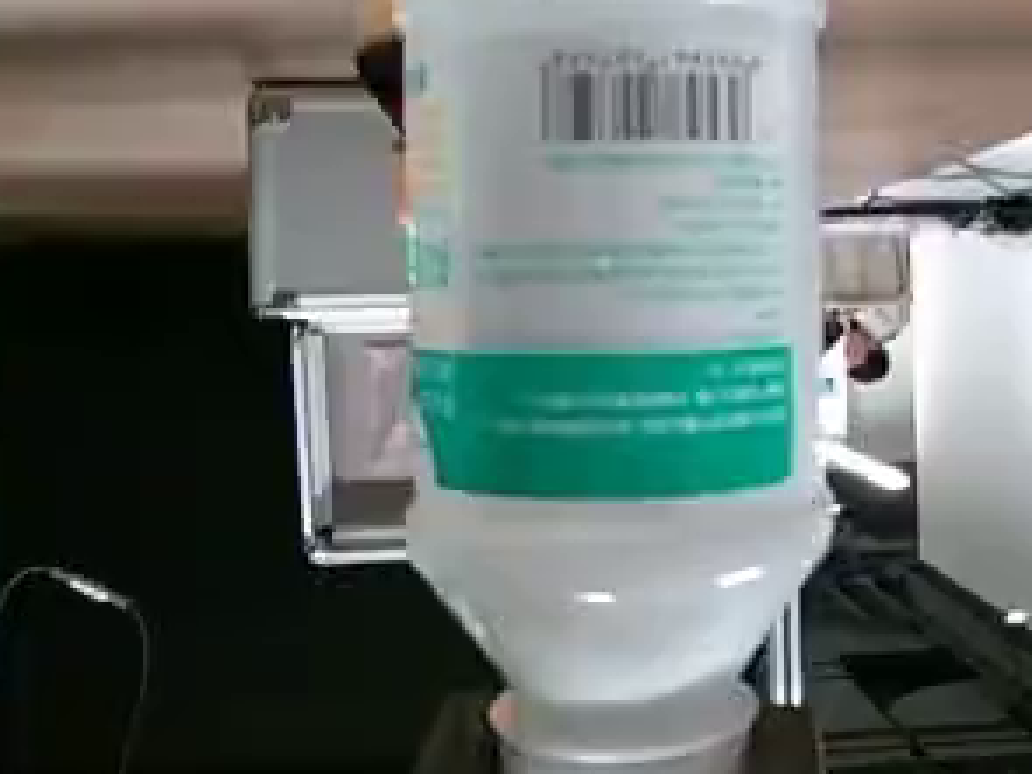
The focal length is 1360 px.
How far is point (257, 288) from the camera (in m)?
0.692
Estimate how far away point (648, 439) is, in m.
0.125
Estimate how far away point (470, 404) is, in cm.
12.9
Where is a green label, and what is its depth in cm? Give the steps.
Position in the image: (554, 429)
Endpoints: (425, 426), (792, 422)
Apparent size = √((792 − 425)² + (426 − 422)²) = 367 px
True size ≈ 3.6 cm
Distance = focal length × true size ÷ apparent size = 1360 × 3.6 ÷ 367 = 13.3 cm
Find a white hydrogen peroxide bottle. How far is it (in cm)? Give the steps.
Position in the image: (610, 82)
Endpoints: (424, 428), (812, 425)
Apparent size = √((812 − 424)² + (428 − 425)²) = 388 px
True size ≈ 3.8 cm
Distance = focal length × true size ÷ apparent size = 1360 × 3.8 ÷ 388 = 13.3 cm
